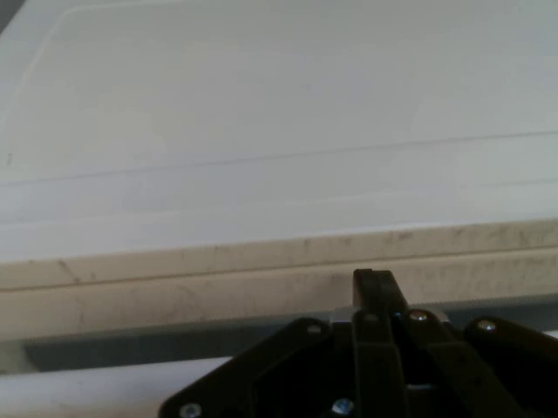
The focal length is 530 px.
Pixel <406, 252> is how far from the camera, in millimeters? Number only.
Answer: 212
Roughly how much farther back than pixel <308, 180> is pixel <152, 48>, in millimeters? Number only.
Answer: 101
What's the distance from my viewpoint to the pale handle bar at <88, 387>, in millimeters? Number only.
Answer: 186
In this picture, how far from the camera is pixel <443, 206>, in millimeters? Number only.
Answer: 213
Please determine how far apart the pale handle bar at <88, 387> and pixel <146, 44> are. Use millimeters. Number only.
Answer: 226
